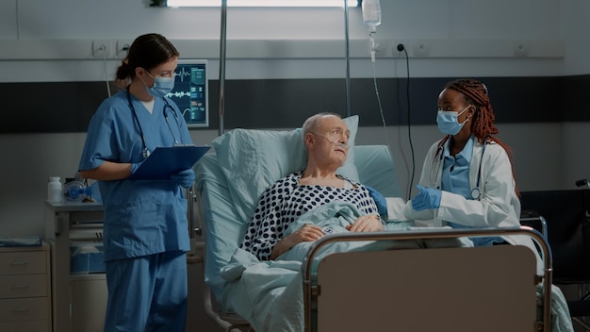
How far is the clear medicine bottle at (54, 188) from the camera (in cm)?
396.1
